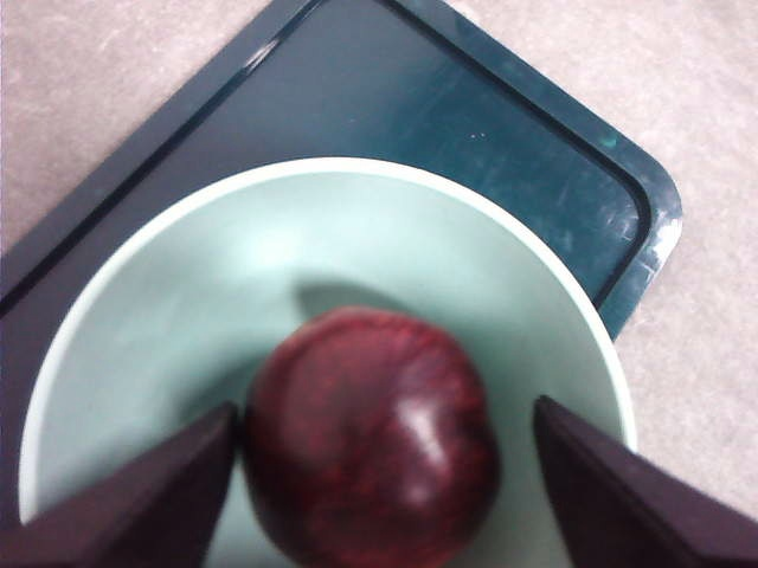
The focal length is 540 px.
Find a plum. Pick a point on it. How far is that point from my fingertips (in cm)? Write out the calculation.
Where the fingertips would meet: at (392, 413), depth ≈ 12.3 cm
Plum: at (372, 438), depth ≈ 10.3 cm
Ahead = object depth − fingertip depth = 10.3 − 12.3 = -2.0 cm
Right of the fingertips ≈ -0.4 cm
Down from the fingertips ≈ 0.0 cm
Straight-line distance = √(ahead² + right² + down²) = √((-2.0)² + (-0.4)² + 0.0²) = 2.0 cm
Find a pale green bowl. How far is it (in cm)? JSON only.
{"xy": [354, 236], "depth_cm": 14.4}
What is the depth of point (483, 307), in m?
0.14
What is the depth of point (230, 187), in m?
0.12
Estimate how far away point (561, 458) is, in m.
0.10
